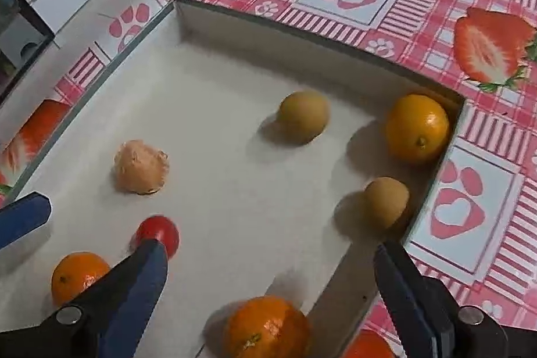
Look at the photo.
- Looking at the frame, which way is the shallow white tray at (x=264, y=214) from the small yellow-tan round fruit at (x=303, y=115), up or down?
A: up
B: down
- B
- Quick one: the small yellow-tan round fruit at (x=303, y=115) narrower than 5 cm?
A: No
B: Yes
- B
